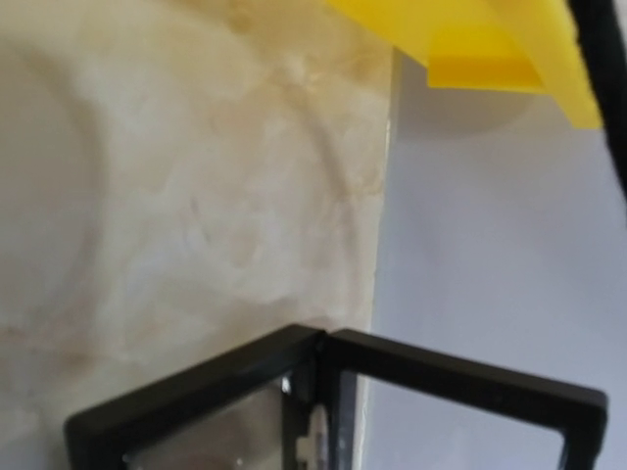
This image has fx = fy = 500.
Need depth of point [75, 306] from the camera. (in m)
0.084 m
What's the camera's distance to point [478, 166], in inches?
8.9 in
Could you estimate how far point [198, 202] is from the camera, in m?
0.104 m
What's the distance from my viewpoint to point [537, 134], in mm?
210 mm
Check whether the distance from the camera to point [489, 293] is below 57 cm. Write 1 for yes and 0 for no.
1
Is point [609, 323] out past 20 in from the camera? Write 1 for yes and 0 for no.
0
